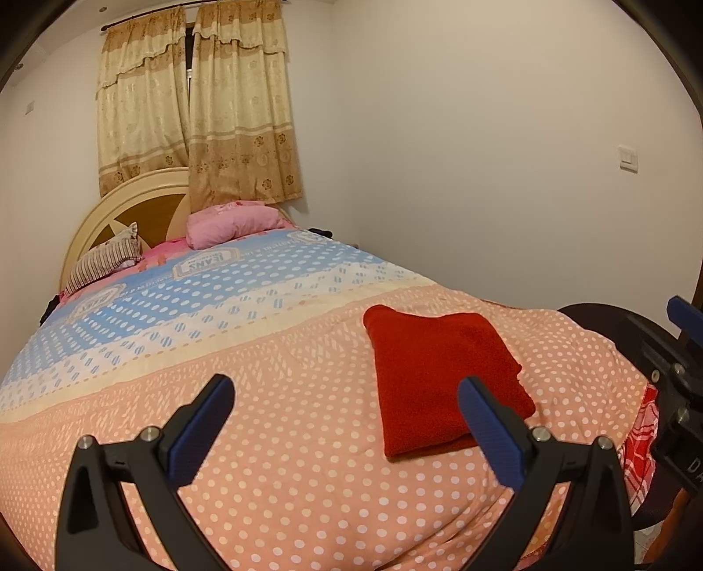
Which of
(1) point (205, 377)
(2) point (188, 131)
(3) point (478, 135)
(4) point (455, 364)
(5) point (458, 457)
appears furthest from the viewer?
(2) point (188, 131)

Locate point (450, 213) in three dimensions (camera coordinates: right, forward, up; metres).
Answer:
(0.631, 1.430, 0.503)

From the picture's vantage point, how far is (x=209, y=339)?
0.52 metres

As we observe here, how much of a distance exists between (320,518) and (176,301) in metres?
0.74

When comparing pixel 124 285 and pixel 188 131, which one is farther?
pixel 188 131

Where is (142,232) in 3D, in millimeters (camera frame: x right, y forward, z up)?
(-1361, 1416, 456)

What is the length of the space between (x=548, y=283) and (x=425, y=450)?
3.992 feet

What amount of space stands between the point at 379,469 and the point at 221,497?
175mm

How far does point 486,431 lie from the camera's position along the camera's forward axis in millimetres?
77

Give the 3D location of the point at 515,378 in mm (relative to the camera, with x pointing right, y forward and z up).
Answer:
(205, 261, -93)

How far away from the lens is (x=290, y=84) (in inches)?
62.09

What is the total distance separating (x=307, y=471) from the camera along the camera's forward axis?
24.6 cm

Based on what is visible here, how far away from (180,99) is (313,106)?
1048 millimetres

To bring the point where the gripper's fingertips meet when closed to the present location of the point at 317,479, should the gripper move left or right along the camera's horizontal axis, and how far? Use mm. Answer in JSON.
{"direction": "left", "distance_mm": 26}

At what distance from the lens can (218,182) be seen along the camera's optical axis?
1.57m

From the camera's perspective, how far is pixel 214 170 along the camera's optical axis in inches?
59.80

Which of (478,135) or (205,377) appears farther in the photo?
(478,135)

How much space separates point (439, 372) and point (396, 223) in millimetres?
1706

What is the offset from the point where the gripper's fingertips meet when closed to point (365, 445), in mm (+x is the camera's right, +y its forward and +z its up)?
(26, 143, -130)

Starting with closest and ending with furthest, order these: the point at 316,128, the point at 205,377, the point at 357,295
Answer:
the point at 205,377
the point at 357,295
the point at 316,128

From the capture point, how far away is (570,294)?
0.93 meters

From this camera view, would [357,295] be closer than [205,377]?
No

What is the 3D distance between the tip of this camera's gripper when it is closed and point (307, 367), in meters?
0.30

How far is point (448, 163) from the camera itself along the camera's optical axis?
1.29 metres

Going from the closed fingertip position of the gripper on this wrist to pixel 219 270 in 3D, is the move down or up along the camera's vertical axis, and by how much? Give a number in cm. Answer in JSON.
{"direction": "up", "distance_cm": 14.2}

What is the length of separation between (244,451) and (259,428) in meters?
0.04

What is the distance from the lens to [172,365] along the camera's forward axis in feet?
1.47
